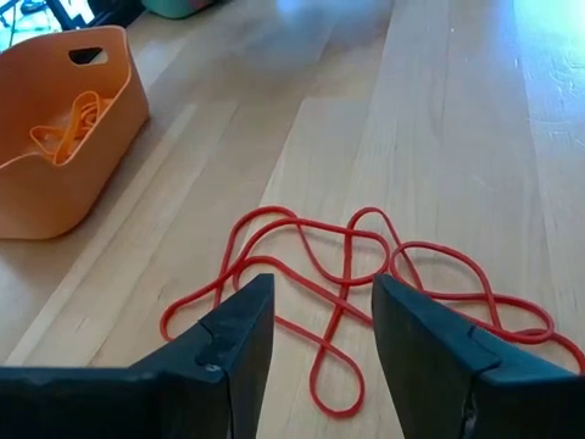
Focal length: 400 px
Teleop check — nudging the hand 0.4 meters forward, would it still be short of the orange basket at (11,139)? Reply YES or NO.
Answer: NO.
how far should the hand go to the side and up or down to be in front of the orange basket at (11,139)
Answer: 0.21 meters to the left, 0.02 meters up.
